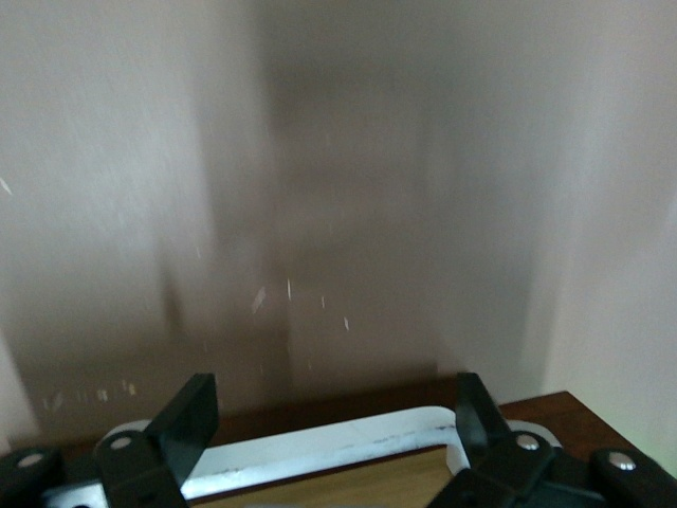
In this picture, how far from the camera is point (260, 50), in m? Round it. 0.22 meters
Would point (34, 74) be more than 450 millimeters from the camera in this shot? no
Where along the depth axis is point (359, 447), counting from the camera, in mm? 162 millimeters
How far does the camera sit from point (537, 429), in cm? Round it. 20 centimeters
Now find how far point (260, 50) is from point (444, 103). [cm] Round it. 11 centimeters
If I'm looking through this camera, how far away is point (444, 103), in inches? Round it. 10 inches
